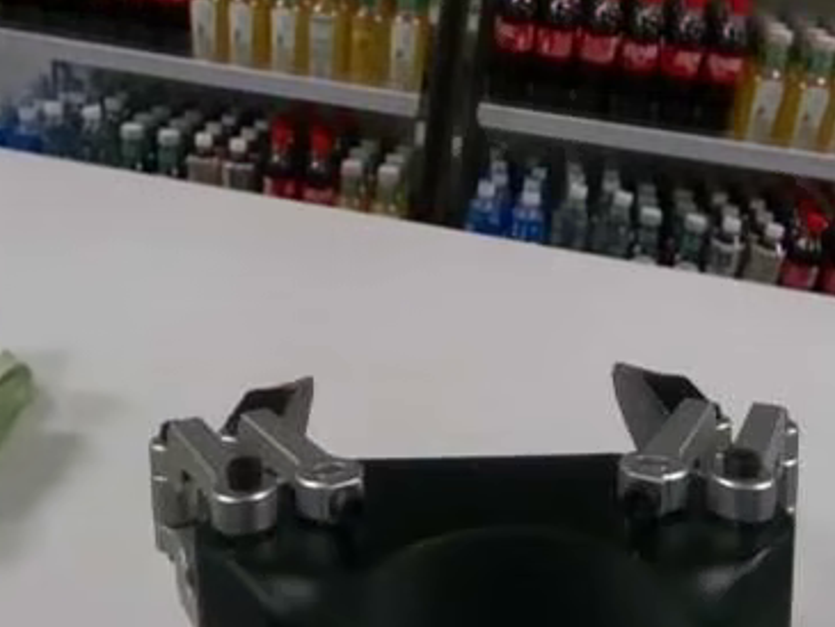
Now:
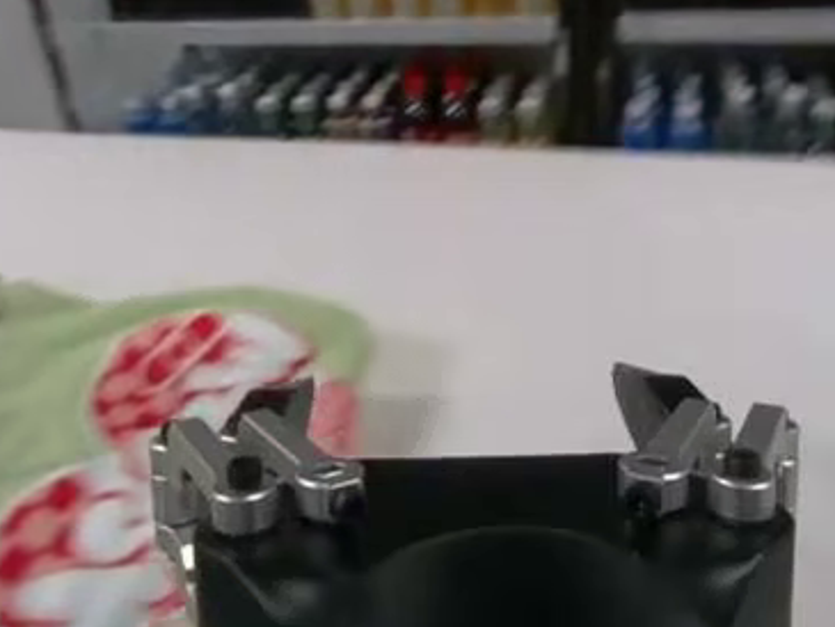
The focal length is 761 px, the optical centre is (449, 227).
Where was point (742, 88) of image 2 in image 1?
[581, 185]
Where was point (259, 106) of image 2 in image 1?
[123, 132]
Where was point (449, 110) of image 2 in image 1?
[312, 166]
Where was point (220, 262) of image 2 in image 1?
[31, 274]
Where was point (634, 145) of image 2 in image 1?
[481, 224]
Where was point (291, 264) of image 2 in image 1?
[101, 284]
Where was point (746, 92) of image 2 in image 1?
[584, 189]
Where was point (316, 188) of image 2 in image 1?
[144, 218]
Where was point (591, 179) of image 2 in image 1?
[401, 244]
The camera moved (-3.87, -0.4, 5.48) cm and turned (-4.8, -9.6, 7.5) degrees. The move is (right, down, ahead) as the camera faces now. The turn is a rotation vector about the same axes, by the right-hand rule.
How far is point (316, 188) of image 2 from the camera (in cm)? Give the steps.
Same point in image 1: (144, 218)
Lens distortion: small
Without the rotation = (144, 218) rotated by (4.8, 9.6, -7.5) degrees = (280, 186)
Disparity in x = 280 - 316 = -36 px
Pixels from centre = 280 - 449 = -169 px
Depth = (focal length * move right - pixels from centre * move ahead) / disparity = (761 * (-3.87) - (-169) * 5.48) / (-36) = (-2945.07 - (-926.12)) / (-36) = -2018.95 / (-36) = 56.1 cm
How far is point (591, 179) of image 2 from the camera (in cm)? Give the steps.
Same point in image 1: (401, 244)
Lens distortion: small
Without the rotation = (401, 244) rotated by (4.8, 9.6, -7.5) degrees = (527, 178)
Disparity in x = 527 - 591 = -64 px
Pixels from centre = 527 - 449 = 78 px
Depth = (focal length * move right - pixels from centre * move ahead) / disparity = (761 * (-3.87) - 78 * 5.48) / (-64) = (-2945.07 - 427.44) / (-64) = -3372.51 / (-64) = 52.7 cm
